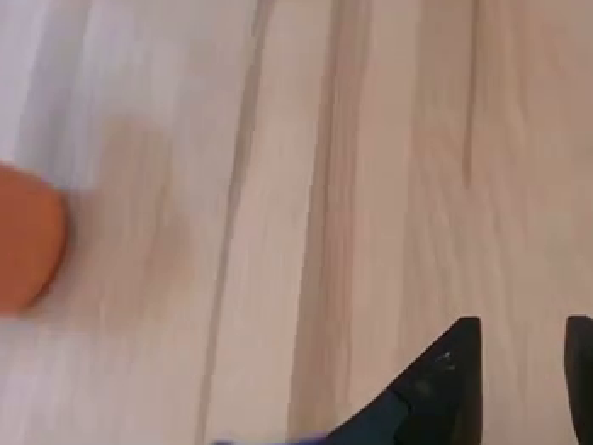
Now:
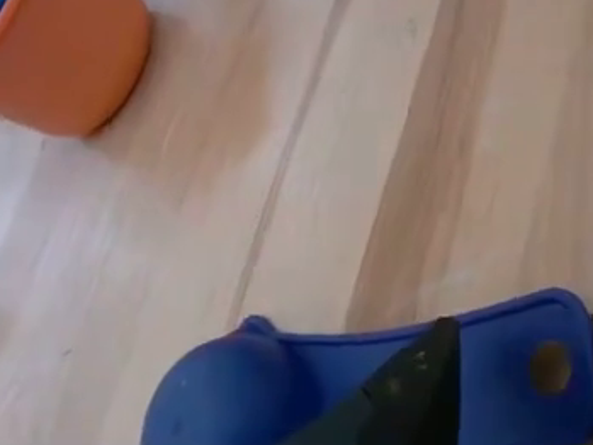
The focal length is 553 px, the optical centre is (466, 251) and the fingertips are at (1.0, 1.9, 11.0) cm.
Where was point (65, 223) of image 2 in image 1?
[15, 389]
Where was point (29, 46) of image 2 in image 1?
out of view
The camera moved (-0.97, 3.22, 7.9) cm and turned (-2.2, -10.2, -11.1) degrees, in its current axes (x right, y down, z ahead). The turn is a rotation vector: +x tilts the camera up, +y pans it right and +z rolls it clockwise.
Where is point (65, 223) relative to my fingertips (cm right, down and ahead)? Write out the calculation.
Same point in image 1: (15, 389)
Lens distortion: small
With the camera's turn undone = (15, 389) rotated by (2.2, 10.2, 11.1) degrees = (148, 283)
Shift in x = 148 - 65 = 83 px
Pixels from centre = 148 - 466 = -318 px
Depth = (focal length × move right - pixels from centre × move ahead) / shift = (553 × (-0.97) - (-318) × 7.9) / 83 = (-536.41 - (-2512.2)) / 83 = 1975.79 / 83 = 23.8 cm
Right of the camera ≈ -17.5 cm
Down from the camera ≈ -1.2 cm
Offset = (right, down, depth) - fingertips = (-17.5, -1.2, 23.8) - (1.0, 1.9, 11.0) = (-18.5, -3.1, 12.8) cm
Between the fingers? no
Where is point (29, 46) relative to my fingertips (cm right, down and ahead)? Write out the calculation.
Same point in image 1: out of view, so can't triangulate
Depth ≈ 21.2 cm
Right of the camera ≈ -17.0 cm
Down from the camera ≈ -8.0 cm
Offset = (right, down, depth) - fingertips = (-17.0, -8.0, 21.2) - (1.0, 1.9, 11.0) = (-18.0, -9.9, 10.2) cm
Between the fingers? no
